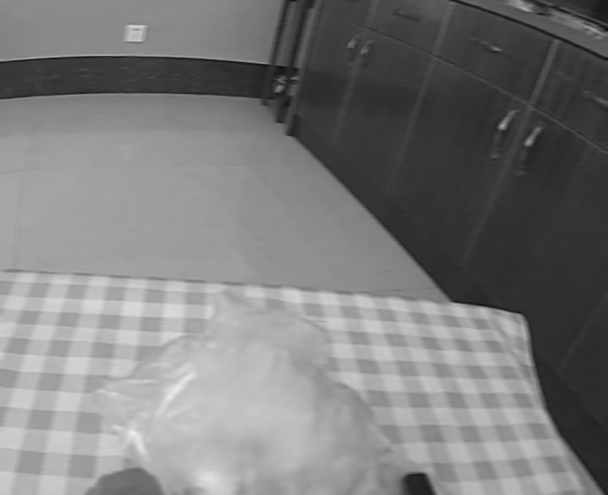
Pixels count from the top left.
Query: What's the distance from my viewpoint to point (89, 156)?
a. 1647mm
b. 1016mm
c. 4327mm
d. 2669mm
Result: a
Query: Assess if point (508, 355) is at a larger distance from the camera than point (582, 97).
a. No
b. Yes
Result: a
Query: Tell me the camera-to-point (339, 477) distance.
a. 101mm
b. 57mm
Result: a
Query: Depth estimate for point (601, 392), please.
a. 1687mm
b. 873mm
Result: b
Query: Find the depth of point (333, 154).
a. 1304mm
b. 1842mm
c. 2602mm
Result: b
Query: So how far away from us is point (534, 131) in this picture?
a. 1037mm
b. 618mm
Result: a
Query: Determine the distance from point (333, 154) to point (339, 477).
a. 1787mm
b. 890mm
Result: a
